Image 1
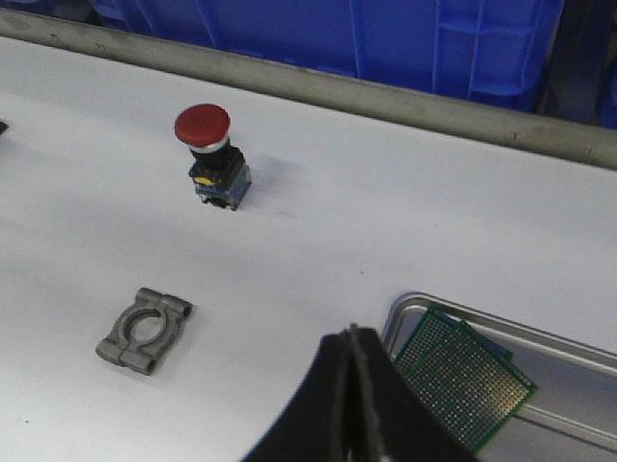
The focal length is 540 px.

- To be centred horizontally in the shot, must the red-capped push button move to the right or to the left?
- right
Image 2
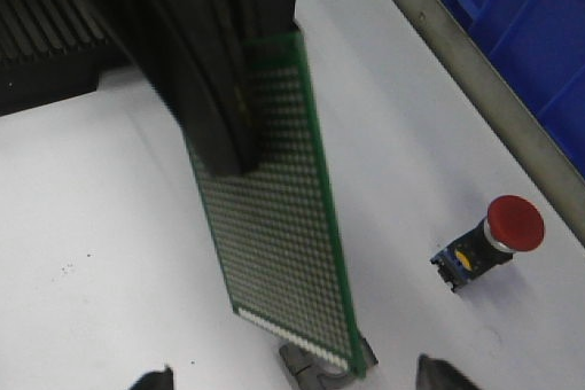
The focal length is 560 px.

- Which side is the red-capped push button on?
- right
